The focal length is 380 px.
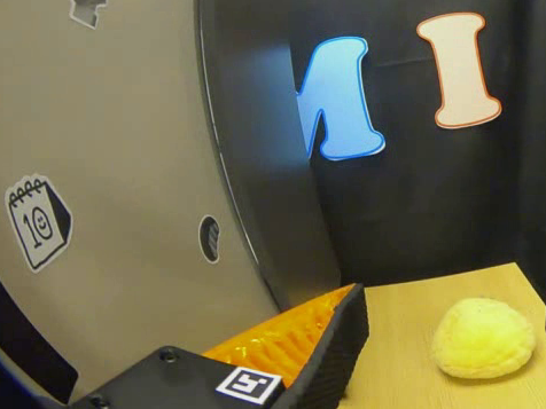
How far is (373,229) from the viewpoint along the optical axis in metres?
0.842

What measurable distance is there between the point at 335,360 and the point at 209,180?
0.279 metres

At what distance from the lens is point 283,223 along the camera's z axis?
1.661ft

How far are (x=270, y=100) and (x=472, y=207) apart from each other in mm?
559

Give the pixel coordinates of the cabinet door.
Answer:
(98,107)

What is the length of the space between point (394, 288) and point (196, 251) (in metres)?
0.587

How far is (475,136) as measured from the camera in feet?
2.344

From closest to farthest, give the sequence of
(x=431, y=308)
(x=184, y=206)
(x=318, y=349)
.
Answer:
(x=318, y=349)
(x=184, y=206)
(x=431, y=308)

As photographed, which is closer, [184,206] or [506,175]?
[184,206]

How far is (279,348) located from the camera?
11.3cm

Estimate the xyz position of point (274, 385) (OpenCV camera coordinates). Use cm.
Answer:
(-0.6, 5.2, 8.6)

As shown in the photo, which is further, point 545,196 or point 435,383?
point 545,196

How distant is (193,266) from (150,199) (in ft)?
0.243

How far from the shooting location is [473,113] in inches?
27.67

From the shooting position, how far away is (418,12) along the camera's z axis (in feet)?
2.256

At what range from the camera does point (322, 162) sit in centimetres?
82.7

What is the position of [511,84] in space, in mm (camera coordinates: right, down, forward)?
(530, -313, 659)

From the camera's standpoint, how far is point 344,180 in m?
0.827
